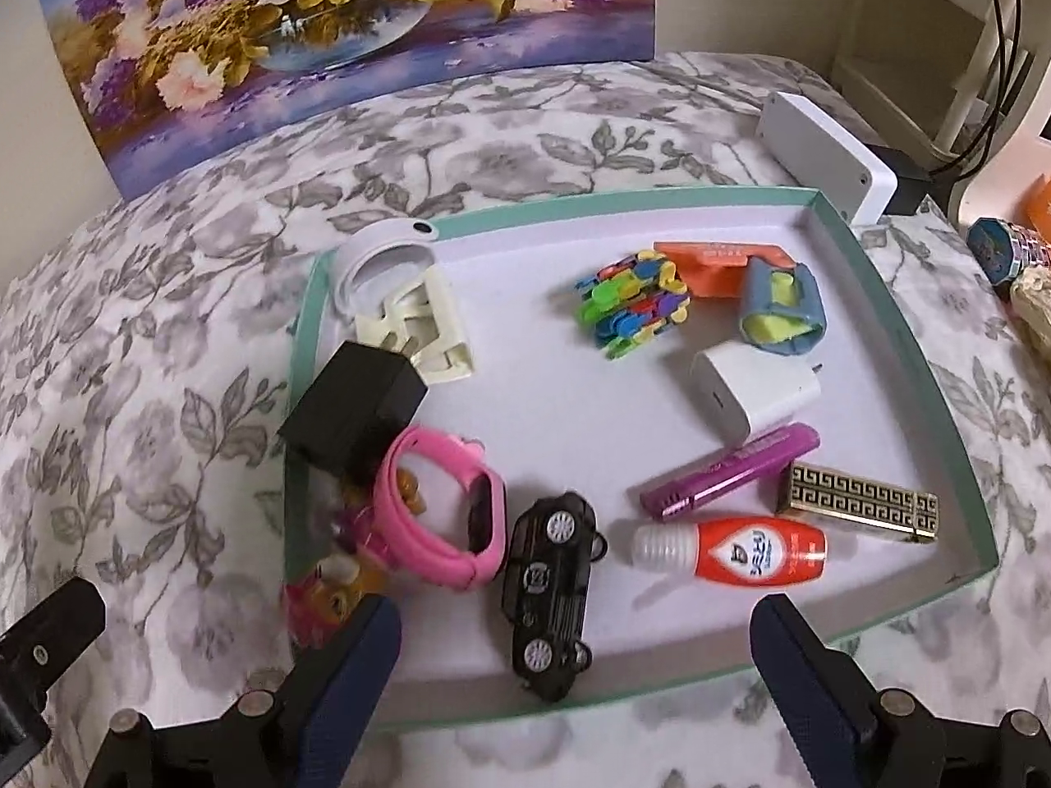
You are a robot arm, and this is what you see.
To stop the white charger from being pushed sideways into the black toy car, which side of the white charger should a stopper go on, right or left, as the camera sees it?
left

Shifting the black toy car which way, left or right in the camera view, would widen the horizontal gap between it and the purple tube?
left

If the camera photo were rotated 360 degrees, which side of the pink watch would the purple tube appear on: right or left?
right

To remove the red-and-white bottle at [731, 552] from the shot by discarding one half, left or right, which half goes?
right

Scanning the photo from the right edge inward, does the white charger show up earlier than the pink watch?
yes

